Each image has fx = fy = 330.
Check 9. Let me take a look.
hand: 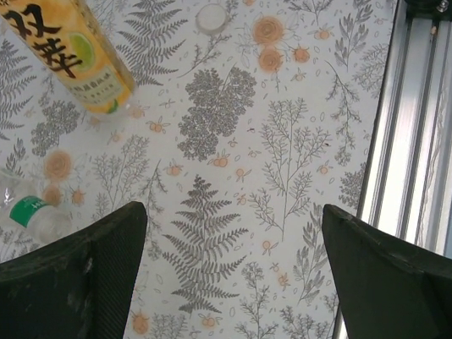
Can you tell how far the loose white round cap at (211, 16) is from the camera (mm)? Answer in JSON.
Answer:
{"estimate_mm": 439}
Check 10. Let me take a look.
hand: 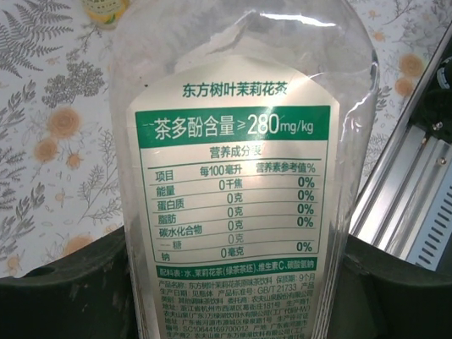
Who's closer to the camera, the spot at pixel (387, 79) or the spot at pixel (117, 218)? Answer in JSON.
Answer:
{"estimate": "spot at pixel (117, 218)"}
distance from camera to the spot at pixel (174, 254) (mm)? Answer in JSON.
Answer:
{"estimate_mm": 76}
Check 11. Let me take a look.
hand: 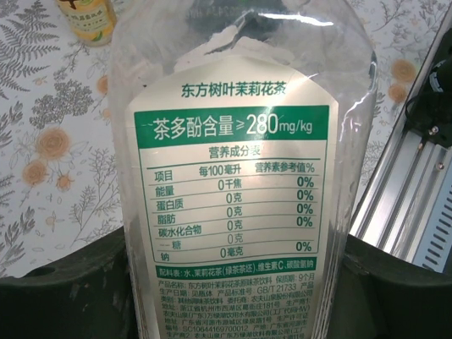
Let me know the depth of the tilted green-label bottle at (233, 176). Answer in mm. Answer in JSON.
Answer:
{"estimate_mm": 71}
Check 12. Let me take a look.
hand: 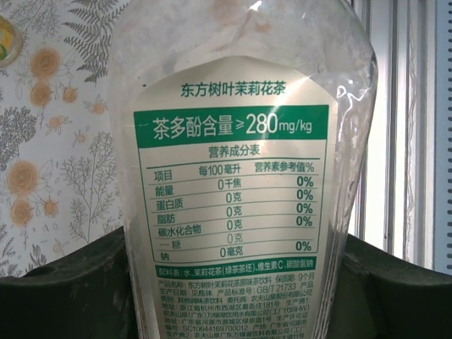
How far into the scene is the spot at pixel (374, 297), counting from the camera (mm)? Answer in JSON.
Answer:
{"estimate_mm": 65}
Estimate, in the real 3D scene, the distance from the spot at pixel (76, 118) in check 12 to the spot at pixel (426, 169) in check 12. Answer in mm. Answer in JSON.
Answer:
{"estimate_mm": 405}
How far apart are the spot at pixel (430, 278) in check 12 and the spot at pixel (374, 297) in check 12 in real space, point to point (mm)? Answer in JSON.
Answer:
{"estimate_mm": 15}
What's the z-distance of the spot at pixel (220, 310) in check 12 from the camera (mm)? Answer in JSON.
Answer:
{"estimate_mm": 79}
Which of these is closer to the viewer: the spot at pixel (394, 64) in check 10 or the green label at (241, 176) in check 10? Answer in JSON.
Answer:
{"estimate": "green label at (241, 176) in check 10"}
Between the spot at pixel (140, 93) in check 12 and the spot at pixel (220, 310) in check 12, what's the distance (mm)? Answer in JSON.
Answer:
{"estimate_mm": 53}
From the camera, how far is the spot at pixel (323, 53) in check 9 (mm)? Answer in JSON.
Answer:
{"estimate_mm": 404}
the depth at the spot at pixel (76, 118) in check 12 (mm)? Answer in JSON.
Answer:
{"estimate_mm": 405}
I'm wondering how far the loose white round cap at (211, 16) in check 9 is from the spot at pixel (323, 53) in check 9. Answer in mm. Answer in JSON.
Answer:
{"estimate_mm": 155}
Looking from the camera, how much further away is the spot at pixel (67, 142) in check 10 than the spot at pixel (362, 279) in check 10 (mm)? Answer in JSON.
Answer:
{"estimate_mm": 357}
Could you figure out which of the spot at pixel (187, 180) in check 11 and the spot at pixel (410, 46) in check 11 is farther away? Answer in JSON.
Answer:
{"estimate": "spot at pixel (410, 46) in check 11"}
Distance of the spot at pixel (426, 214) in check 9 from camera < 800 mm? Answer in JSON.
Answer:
{"estimate": true}
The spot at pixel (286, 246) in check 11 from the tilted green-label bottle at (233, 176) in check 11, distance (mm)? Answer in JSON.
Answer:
{"estimate_mm": 22}
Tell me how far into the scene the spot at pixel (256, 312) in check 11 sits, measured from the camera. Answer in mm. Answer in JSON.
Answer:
{"estimate_mm": 81}
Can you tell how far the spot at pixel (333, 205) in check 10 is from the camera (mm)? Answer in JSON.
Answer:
{"estimate_mm": 76}
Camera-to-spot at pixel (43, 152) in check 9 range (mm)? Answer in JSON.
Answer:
{"estimate_mm": 448}
